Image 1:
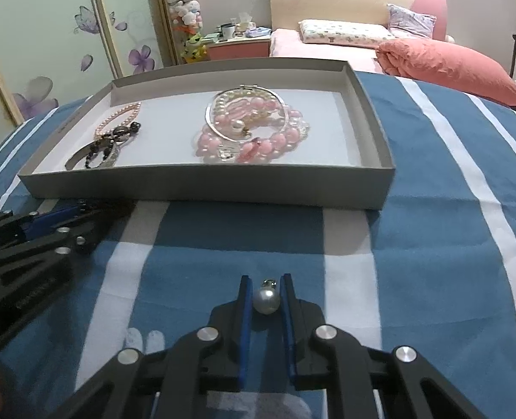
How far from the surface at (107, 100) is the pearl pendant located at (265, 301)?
35.2 cm

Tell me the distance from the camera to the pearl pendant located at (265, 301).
11.5 cm

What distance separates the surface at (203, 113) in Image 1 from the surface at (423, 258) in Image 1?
23.4 cm

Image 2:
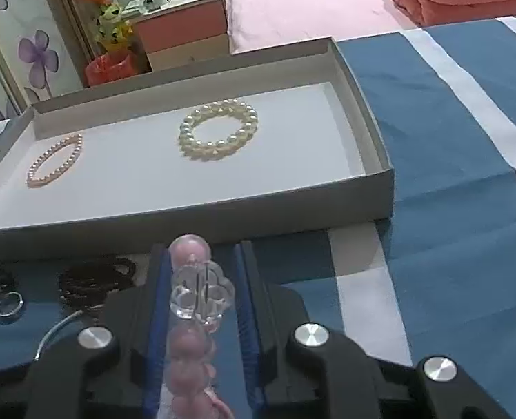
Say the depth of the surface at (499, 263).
19.6 cm

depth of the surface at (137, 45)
200.8 cm

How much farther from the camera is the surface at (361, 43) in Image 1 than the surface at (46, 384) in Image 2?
128.5 cm

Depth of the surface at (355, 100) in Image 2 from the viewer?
29.9 cm

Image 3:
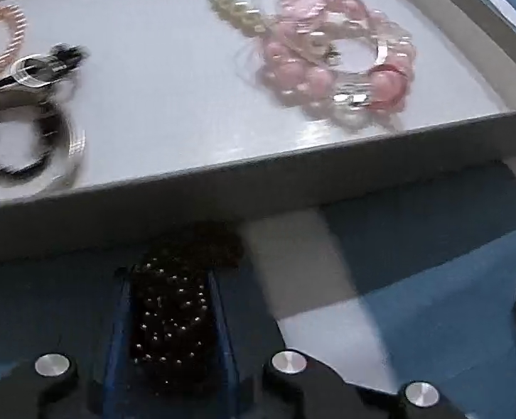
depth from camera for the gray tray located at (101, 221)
11.6 cm

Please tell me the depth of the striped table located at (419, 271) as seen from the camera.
14.4 cm

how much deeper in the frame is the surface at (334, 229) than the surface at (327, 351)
2.4 cm

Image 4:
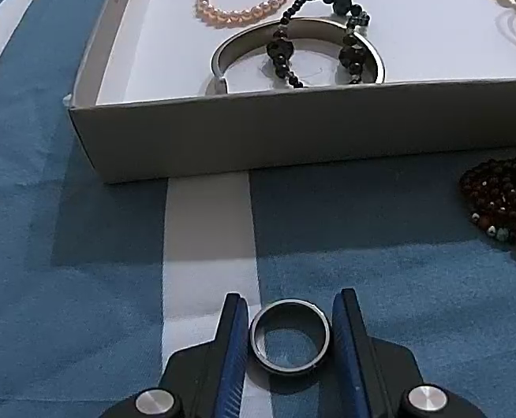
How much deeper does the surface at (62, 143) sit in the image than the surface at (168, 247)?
3.2 cm

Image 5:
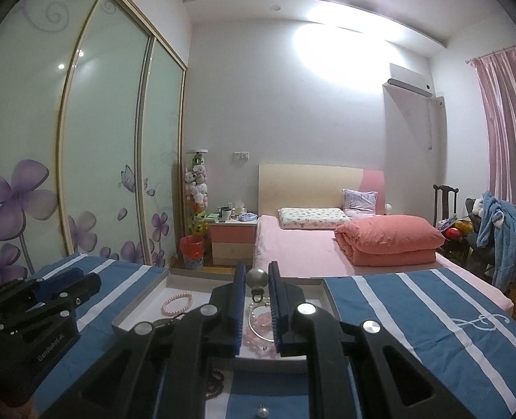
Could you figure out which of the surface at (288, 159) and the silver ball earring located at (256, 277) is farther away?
The surface at (288, 159)

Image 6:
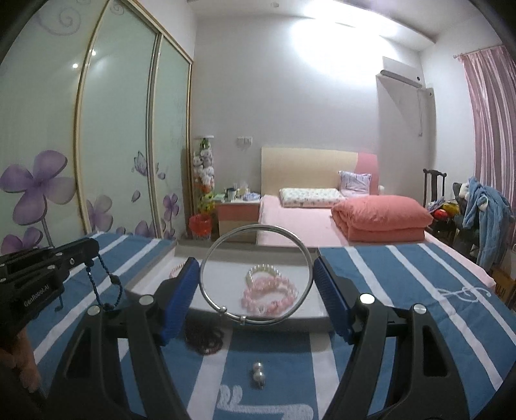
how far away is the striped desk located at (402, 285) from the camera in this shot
29.3 cm

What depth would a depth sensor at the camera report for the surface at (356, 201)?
128.9 cm

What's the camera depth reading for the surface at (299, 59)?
189.7 cm

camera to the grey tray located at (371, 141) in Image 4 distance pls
14.9 cm

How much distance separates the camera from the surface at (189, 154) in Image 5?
219.0 cm

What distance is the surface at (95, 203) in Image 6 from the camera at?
88.2 cm

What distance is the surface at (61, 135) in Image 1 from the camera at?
23.6 cm

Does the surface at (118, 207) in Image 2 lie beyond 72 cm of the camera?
No

